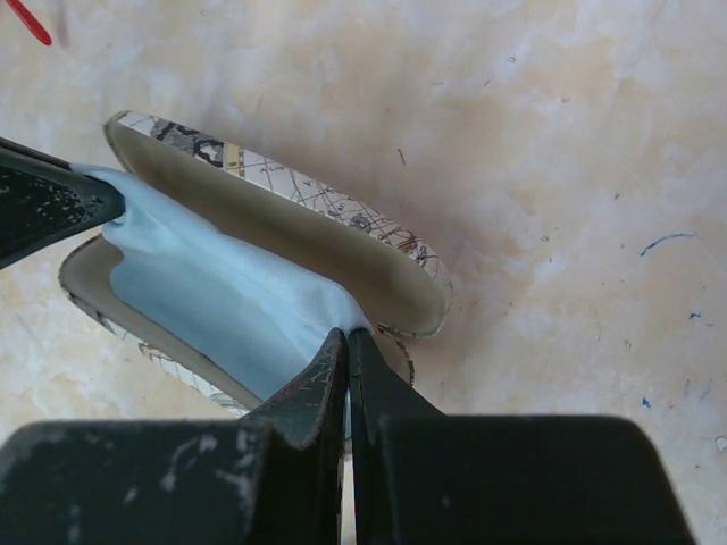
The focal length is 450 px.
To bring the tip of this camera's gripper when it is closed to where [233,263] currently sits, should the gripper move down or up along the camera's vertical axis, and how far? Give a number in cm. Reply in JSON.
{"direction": "up", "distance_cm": 2.4}

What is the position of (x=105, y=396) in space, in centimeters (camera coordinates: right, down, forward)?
(-14.5, 6.8, 24.8)

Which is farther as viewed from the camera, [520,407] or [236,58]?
[236,58]

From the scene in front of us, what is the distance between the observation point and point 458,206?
0.181 m

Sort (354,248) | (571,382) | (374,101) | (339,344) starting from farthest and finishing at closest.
(374,101) > (571,382) > (354,248) > (339,344)

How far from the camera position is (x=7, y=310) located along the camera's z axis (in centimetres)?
27.4

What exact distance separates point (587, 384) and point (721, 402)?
4.2cm

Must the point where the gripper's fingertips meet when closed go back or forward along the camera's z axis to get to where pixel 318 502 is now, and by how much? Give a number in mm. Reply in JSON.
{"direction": "back", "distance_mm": 93}

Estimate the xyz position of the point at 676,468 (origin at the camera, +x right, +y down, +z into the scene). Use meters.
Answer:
(0.112, 0.069, 0.158)

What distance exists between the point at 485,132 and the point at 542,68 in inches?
1.21

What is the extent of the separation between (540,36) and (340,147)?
9.0 cm

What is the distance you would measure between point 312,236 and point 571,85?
0.112m

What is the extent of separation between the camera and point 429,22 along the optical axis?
18.2cm

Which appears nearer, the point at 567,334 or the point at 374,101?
the point at 567,334

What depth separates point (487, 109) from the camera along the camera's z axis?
0.176 metres

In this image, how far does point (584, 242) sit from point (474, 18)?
3.89 inches

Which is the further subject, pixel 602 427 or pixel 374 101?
pixel 374 101

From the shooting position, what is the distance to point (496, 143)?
0.175 meters

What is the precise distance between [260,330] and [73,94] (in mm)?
196

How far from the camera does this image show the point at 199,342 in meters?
0.171

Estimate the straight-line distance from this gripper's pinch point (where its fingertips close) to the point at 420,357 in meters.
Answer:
0.050

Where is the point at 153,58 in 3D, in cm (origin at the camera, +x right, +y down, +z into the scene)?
(-11.0, -11.4, 23.1)

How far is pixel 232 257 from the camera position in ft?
0.509

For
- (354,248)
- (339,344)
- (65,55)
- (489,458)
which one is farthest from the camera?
(65,55)

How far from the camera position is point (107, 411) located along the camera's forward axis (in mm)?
248

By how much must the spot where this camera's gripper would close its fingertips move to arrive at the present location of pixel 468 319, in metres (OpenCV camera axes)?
(0.046, -0.003, 0.032)

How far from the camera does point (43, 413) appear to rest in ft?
0.870
